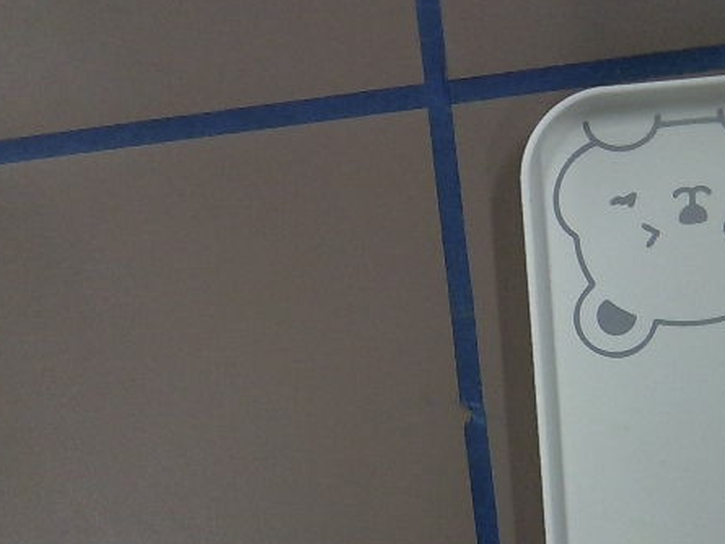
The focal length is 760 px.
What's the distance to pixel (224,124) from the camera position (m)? That's 0.324 meters.
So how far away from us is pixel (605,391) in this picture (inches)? It's roughly 12.6 inches from the lens.
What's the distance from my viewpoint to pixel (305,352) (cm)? The depth is 32.7 centimeters.
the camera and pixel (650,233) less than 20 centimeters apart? no
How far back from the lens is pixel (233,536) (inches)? It's 13.1 inches away.
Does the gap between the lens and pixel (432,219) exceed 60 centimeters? no
